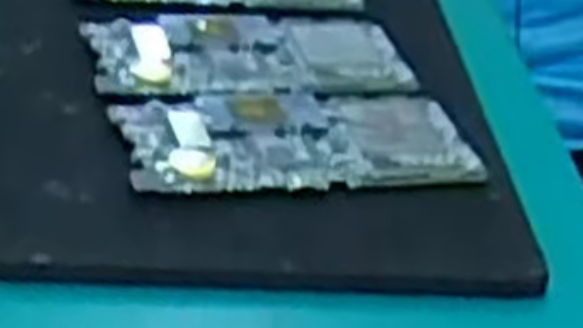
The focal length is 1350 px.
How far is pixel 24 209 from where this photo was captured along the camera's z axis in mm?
535

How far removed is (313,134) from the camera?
59.9 centimetres

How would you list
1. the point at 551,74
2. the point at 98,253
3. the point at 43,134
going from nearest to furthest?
1. the point at 98,253
2. the point at 43,134
3. the point at 551,74

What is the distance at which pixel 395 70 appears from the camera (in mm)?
662

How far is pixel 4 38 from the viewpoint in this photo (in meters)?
0.66

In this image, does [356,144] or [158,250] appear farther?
[356,144]

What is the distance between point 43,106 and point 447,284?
19.6 cm

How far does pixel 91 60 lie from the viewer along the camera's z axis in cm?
64.0

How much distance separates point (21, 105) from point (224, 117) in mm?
92

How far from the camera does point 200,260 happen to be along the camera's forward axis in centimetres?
53.1

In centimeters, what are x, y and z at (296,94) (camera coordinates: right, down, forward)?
(0.2, -3.2, 62.8)

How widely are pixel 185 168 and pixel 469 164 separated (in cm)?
12.8

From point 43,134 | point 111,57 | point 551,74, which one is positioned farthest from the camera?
point 551,74

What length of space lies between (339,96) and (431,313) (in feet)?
0.45

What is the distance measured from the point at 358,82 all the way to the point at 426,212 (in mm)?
103

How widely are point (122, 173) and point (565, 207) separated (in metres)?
0.19

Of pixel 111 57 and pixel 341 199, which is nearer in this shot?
pixel 341 199

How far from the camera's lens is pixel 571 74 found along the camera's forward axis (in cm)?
104.2

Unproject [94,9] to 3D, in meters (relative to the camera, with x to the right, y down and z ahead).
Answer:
(-0.101, -0.079, 0.692)

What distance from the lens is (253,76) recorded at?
0.64 metres

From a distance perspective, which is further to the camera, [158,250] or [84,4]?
[84,4]

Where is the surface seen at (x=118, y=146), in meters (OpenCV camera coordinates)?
(-0.074, -0.008, 0.577)

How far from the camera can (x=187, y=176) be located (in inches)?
22.06
